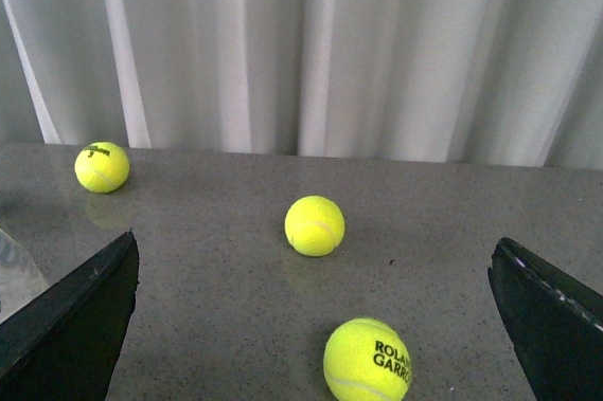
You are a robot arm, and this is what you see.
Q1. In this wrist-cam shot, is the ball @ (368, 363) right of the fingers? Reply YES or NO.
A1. YES

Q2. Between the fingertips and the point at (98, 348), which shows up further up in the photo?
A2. the fingertips

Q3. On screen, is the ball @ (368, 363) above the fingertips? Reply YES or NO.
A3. NO

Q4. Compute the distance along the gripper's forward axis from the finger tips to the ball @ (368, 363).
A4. 4.4 inches

